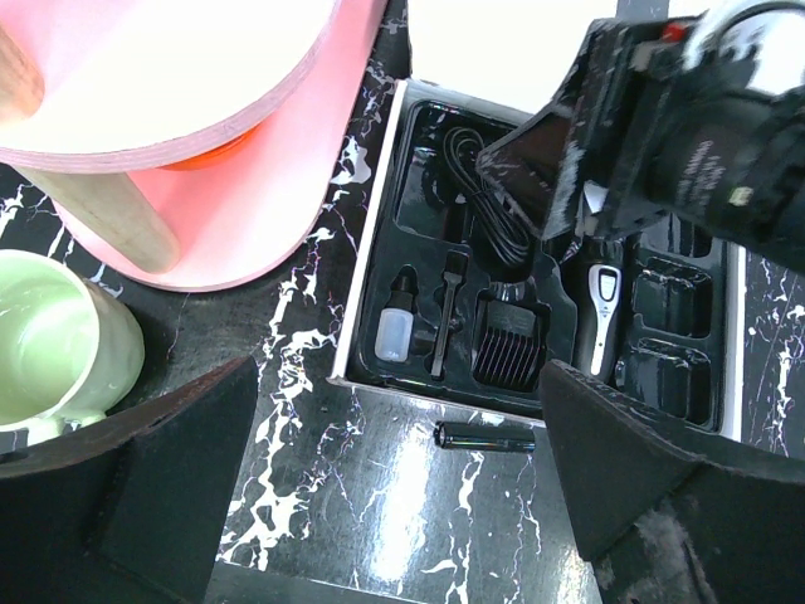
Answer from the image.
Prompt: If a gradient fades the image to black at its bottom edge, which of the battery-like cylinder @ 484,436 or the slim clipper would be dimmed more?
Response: the battery-like cylinder

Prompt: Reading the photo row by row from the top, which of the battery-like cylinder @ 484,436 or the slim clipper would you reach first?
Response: the slim clipper

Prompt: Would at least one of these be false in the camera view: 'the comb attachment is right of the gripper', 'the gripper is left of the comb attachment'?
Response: no

